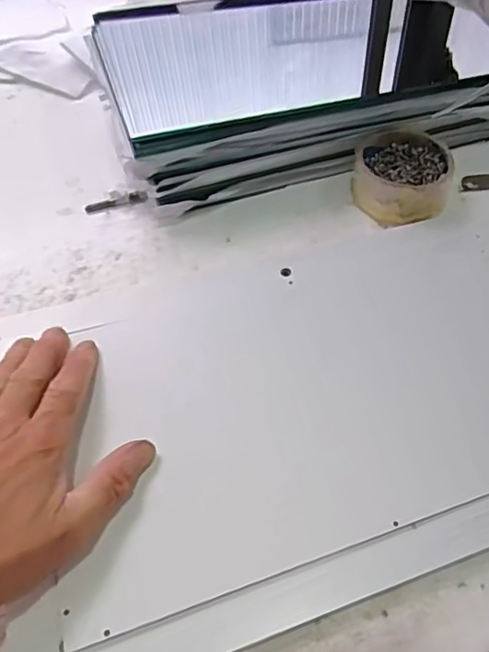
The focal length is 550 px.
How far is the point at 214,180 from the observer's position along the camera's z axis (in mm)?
485

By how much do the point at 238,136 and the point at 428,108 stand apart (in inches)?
7.00

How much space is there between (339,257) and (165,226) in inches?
5.91

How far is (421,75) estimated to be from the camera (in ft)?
4.980

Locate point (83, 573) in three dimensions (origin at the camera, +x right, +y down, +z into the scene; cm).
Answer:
(-8.5, 13.5, 31.5)

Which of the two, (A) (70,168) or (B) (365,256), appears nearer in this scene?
(B) (365,256)

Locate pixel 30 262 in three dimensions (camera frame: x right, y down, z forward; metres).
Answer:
(-0.163, -0.049, 0.470)

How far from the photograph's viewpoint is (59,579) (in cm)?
31.3

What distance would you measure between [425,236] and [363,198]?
0.065m

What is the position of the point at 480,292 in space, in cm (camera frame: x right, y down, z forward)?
(18.6, -2.7, 41.1)

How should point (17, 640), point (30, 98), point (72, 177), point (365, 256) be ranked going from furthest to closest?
point (30, 98) > point (72, 177) > point (365, 256) > point (17, 640)

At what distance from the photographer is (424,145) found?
488mm

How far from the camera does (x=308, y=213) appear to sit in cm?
49.3

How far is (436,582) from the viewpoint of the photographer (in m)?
0.306

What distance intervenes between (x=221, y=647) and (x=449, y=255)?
0.329 meters

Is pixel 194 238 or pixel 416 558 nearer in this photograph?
pixel 416 558

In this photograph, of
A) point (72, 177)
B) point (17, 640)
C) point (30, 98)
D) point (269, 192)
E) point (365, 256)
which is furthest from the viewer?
point (30, 98)

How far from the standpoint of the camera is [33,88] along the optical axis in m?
0.632

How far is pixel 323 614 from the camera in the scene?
302 mm

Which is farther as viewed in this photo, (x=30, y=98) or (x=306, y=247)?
(x=30, y=98)

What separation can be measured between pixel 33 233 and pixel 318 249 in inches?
9.33

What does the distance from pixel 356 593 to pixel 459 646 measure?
64 millimetres

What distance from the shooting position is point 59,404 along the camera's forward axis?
0.343 metres
